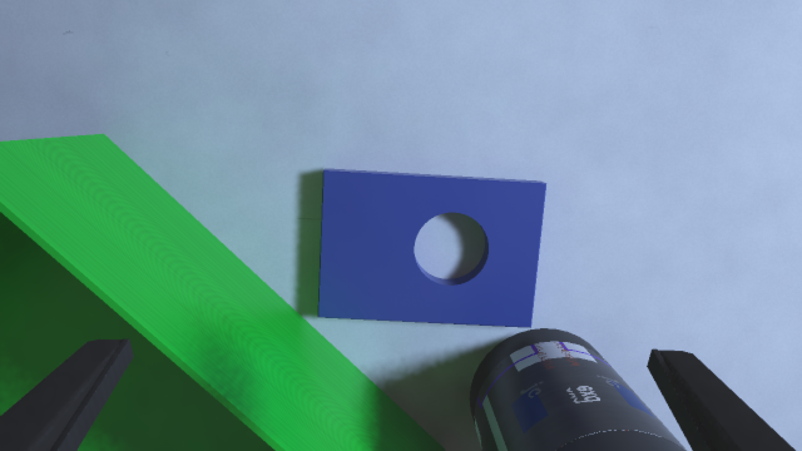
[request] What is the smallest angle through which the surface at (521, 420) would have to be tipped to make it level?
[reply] 90 deg
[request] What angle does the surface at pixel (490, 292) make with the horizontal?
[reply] 0 deg
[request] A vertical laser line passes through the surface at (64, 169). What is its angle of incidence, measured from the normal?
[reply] 90 deg
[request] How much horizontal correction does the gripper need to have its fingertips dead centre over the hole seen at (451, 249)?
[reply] 27 millimeters
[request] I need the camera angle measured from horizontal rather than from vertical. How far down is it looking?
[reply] 79 deg
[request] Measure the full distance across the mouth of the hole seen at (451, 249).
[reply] 30 millimeters
